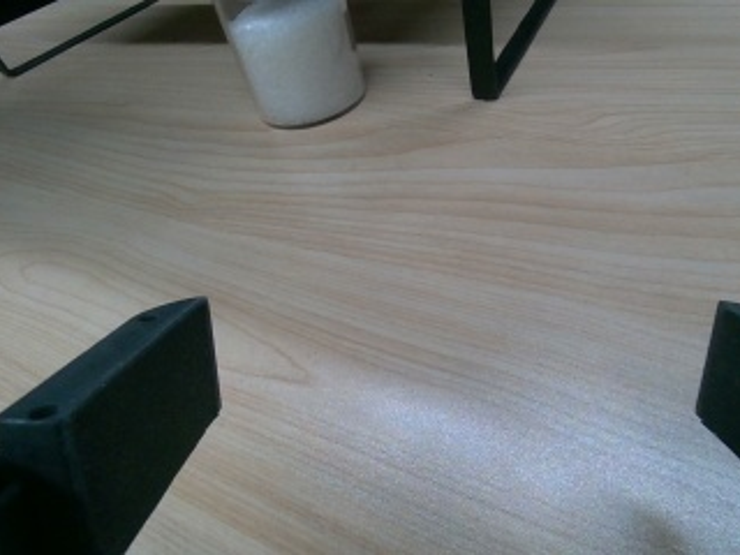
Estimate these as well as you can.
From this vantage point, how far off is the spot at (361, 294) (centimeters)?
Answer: The depth is 21.3 centimeters.
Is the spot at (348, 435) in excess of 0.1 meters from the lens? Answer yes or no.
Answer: Yes
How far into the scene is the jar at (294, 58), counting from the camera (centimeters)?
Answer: The jar at (294, 58) sits about 29.7 centimeters away.
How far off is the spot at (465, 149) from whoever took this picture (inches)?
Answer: Looks like 10.7 inches.
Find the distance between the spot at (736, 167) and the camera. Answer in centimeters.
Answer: Maybe 21.7 centimeters.
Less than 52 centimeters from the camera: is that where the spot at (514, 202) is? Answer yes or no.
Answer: Yes
